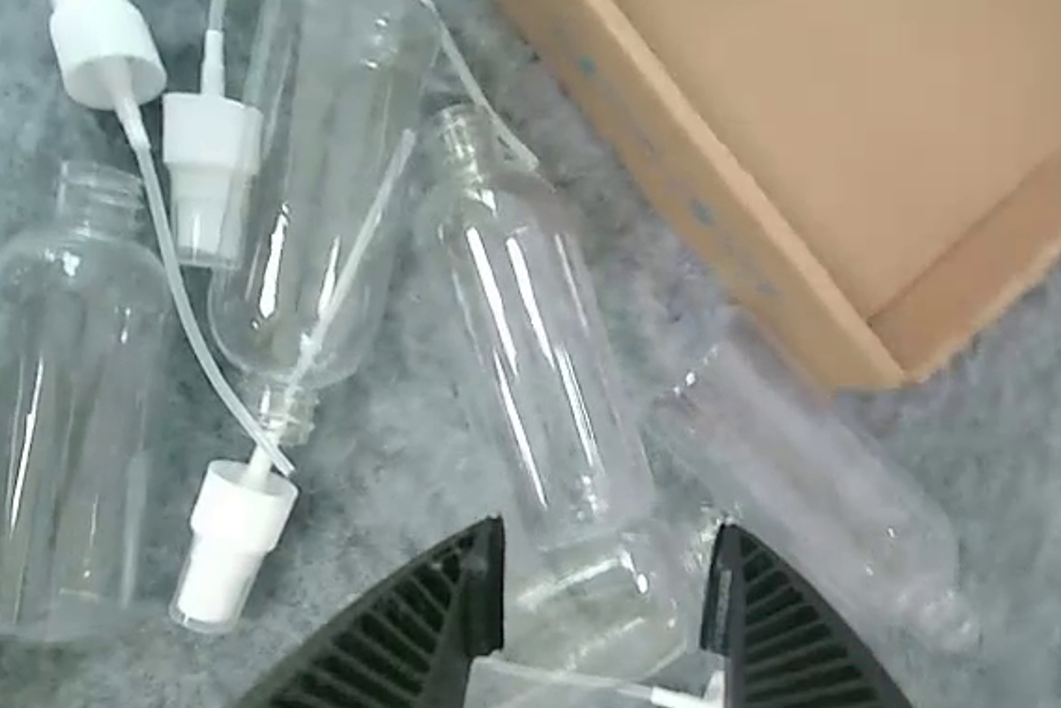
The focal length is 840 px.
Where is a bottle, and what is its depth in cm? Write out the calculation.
Pixel: (77, 306)
Edges: (40, 639), (92, 166)
Apparent size = √((92 - 40)² + (639 - 166)²) = 476 px
Real size ≈ 12.1 cm
Distance = focal length × real size / apparent size = 840 × 12.1 / 476 = 21.4 cm
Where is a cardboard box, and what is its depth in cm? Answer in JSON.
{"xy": [880, 143], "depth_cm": 25.8}
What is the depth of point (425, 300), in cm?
24.1
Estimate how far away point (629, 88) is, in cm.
20.5
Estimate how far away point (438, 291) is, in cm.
24.1
